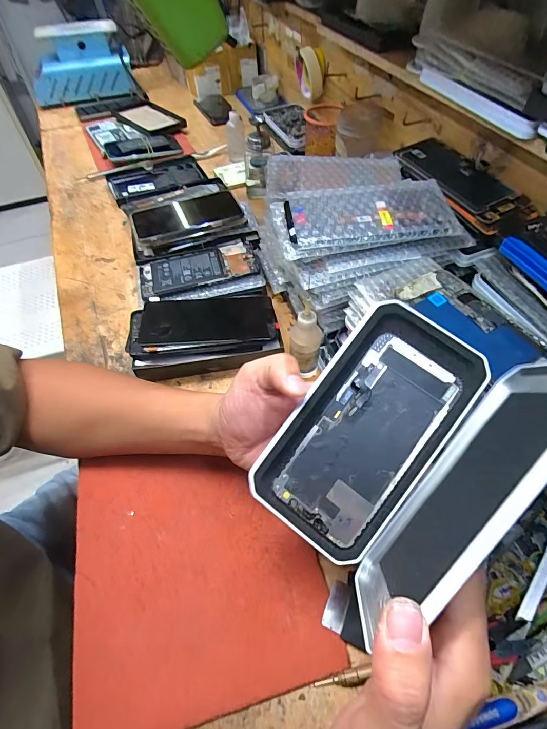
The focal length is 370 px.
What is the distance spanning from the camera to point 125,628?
0.288 metres

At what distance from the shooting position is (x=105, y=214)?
0.629m

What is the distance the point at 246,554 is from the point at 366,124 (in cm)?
67.8

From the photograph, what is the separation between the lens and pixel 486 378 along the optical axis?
25.3 cm

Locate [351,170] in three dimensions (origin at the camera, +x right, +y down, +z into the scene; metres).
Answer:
(0.100, -0.249, 0.470)

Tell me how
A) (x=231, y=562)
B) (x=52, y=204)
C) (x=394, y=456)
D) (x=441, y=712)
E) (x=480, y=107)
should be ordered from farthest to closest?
(x=52, y=204)
(x=480, y=107)
(x=231, y=562)
(x=394, y=456)
(x=441, y=712)

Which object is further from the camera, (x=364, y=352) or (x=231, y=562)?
(x=231, y=562)

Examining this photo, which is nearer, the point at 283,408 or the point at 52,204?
the point at 283,408

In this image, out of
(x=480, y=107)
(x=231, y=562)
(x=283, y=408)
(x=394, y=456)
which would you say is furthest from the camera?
(x=480, y=107)

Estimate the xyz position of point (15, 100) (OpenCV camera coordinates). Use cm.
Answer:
(-110.4, -113.0, 156.5)

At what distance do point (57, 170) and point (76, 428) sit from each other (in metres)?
0.610

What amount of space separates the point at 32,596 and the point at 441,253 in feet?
1.767

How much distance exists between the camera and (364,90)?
24.91 inches

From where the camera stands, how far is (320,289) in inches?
15.31

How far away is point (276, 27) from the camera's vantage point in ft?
2.623

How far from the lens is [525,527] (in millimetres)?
323

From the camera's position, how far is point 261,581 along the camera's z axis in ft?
1.018

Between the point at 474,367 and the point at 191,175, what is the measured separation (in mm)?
640

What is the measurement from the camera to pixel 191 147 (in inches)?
29.91

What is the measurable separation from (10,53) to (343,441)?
2138 mm

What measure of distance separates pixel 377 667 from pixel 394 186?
1.359ft

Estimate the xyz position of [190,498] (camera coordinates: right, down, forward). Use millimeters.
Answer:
(-80, 128, 352)

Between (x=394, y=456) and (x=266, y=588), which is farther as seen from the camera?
(x=266, y=588)
